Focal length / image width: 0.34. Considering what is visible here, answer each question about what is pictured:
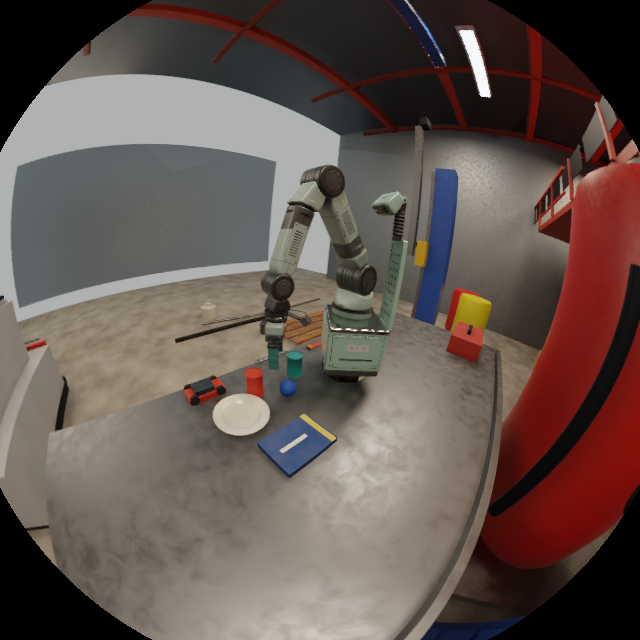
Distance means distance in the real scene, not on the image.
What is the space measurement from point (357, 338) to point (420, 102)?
5.79 m

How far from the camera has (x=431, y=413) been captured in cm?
66.3

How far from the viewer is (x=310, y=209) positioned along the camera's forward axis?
0.51 meters

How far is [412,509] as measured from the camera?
341 mm

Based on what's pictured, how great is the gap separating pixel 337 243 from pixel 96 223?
908.3 centimetres

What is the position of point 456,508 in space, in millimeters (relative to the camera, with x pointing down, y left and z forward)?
(467, -338, 317)

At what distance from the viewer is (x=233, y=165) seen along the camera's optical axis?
723.1 cm

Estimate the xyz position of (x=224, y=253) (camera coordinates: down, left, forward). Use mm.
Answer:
(-2915, 4186, 8622)

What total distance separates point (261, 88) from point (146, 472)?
624.9cm

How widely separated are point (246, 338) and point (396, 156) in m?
5.89

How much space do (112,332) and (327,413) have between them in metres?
3.77

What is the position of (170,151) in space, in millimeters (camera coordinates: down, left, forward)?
(-6376, 5657, 5070)

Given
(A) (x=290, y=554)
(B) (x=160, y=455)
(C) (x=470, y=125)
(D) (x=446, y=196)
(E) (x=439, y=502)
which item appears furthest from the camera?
(C) (x=470, y=125)

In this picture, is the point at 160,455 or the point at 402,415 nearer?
the point at 160,455

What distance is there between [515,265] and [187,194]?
34.957 feet

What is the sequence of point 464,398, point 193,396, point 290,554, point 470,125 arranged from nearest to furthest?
point 290,554
point 193,396
point 464,398
point 470,125

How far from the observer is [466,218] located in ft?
12.77

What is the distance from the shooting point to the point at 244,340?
2770 mm

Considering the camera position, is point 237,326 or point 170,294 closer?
point 237,326

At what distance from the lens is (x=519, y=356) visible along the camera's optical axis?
9.496 ft

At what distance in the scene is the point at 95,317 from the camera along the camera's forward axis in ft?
8.89

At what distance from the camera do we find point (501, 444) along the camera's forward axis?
24.77 inches
